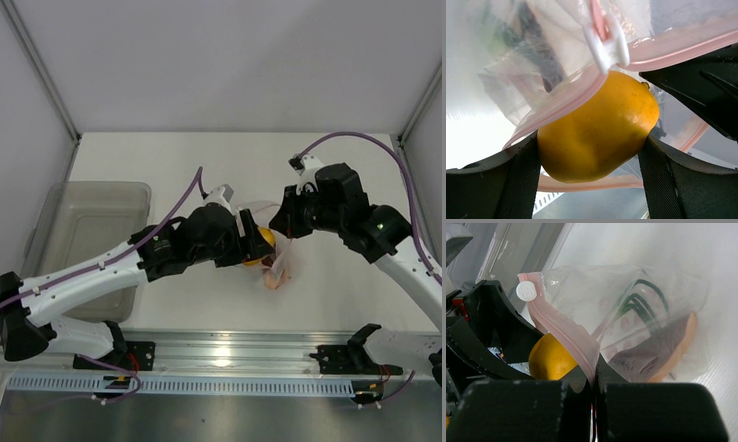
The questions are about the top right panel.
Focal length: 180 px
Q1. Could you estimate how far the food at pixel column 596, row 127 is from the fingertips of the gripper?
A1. approx. 50 millimeters

